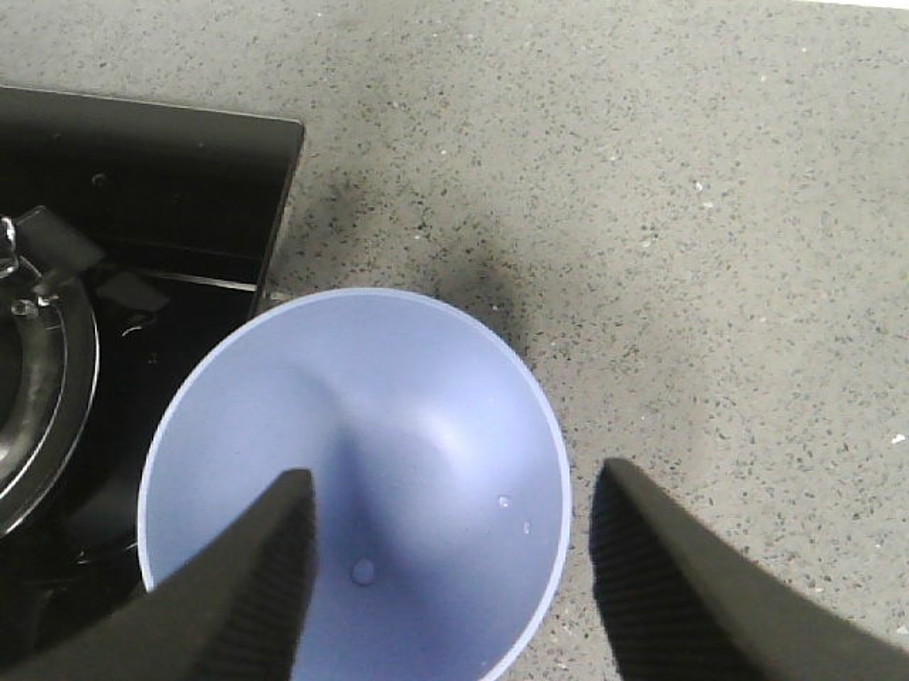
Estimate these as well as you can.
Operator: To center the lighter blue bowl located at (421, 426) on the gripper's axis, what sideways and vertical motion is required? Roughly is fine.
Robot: 15 mm left / 77 mm down.
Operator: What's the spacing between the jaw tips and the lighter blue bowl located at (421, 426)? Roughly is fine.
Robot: 187 mm.
